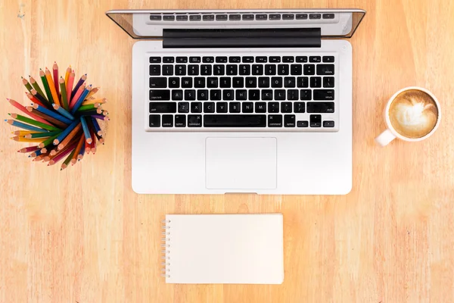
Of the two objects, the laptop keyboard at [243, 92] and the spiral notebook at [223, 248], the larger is the laptop keyboard.
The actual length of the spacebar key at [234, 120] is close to 92 mm.
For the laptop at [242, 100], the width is 324 mm.
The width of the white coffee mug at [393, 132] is 76 mm.
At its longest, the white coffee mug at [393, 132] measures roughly 108 mm.
